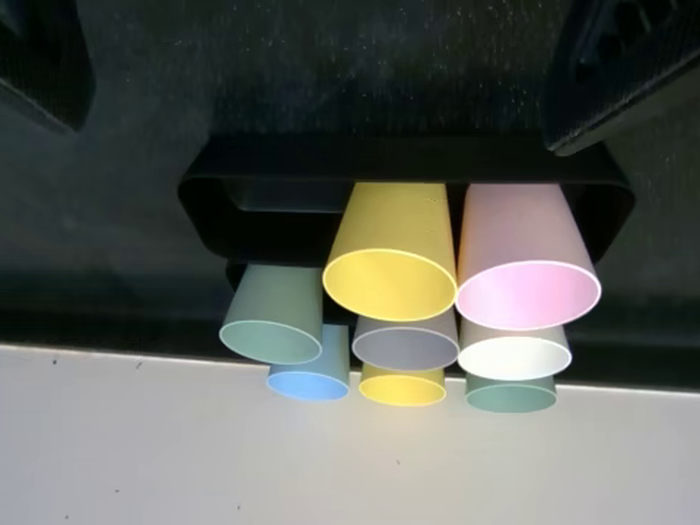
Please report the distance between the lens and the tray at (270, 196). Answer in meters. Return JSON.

{"answer_m": 0.352}

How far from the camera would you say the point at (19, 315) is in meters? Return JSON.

{"answer_m": 0.566}

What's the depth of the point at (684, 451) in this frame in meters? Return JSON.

{"answer_m": 0.463}

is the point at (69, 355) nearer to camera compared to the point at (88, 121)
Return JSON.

{"answer": false}

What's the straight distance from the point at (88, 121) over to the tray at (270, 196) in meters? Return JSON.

{"answer_m": 0.129}

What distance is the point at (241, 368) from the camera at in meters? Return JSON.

{"answer_m": 0.535}

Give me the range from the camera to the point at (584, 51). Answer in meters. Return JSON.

{"answer_m": 0.086}

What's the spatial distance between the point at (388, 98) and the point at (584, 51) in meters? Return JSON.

{"answer_m": 0.193}

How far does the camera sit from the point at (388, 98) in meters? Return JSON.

{"answer_m": 0.270}

